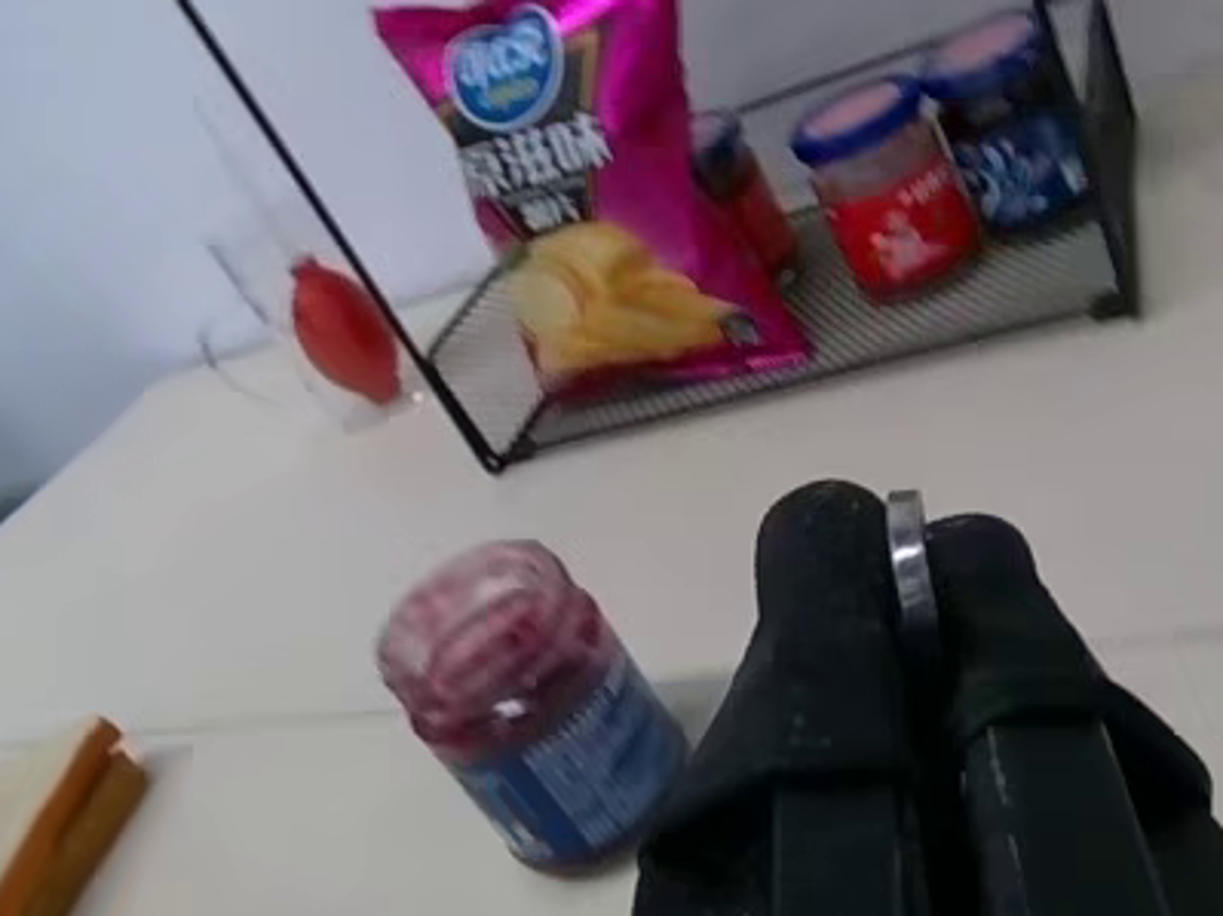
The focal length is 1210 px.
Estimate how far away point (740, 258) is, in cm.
50.3
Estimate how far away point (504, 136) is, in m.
0.475
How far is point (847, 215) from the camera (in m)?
0.498
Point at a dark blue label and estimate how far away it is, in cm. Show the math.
Pixel: (574, 794)
Opposite edges: (497, 824), (672, 721)
Size in pixels = sqrt((672 - 497)^2 + (824 - 721)^2) = 203 px
Real size: about 5.2 cm
Distance from the camera = focal length * real size / size in pixels = 1210 * 5.2 / 203 = 31.0 cm
